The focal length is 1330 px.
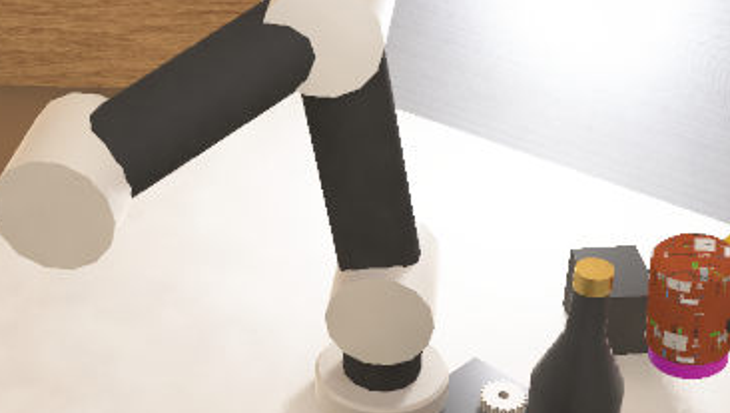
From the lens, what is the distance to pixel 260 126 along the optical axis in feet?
6.085

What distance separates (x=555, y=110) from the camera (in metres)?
1.746

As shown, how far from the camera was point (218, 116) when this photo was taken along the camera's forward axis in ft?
3.601

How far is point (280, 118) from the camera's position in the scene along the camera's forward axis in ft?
6.150

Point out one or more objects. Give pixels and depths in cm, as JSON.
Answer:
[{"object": "jar", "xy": [691, 304], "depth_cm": 112.4}]

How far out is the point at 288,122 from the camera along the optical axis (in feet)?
6.120

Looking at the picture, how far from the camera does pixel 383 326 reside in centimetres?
127.2

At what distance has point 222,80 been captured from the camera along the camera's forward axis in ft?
3.589

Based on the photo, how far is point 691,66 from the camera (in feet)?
5.279
